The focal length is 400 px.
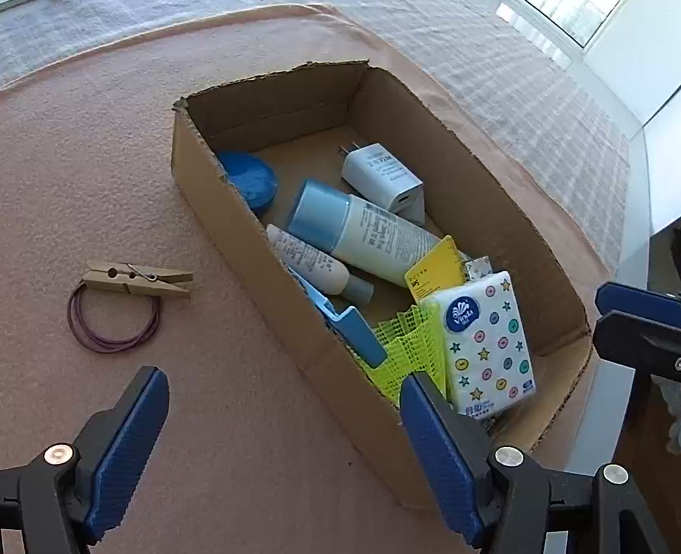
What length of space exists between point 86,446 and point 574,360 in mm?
269

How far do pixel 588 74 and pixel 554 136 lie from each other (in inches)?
31.57

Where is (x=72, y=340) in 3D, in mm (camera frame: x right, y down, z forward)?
(-137, 35, 173)

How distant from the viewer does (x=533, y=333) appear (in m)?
0.279

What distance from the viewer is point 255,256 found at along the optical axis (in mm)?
187

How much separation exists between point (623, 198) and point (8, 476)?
0.779 metres

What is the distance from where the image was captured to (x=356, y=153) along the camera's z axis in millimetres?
267

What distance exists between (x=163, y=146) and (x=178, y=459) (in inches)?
8.02

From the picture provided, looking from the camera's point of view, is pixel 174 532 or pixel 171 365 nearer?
pixel 174 532

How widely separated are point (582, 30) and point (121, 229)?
1598 mm

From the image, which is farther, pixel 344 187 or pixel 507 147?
pixel 507 147

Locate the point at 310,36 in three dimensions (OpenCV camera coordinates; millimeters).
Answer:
(-26, -269, 392)

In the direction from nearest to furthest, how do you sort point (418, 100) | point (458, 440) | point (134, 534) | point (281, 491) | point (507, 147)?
point (458, 440)
point (134, 534)
point (281, 491)
point (418, 100)
point (507, 147)

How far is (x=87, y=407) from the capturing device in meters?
0.162

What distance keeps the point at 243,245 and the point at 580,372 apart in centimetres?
21.1

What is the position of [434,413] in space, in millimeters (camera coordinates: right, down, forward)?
(24, 33, 94)

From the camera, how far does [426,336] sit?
0.646ft

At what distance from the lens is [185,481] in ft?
0.547

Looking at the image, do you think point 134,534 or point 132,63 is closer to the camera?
point 134,534

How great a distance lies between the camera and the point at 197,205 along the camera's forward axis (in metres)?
0.222

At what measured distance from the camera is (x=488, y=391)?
0.207 m

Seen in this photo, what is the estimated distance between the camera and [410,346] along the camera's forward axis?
0.599 ft

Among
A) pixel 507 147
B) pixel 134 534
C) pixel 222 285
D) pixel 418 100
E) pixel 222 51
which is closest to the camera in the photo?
pixel 134 534
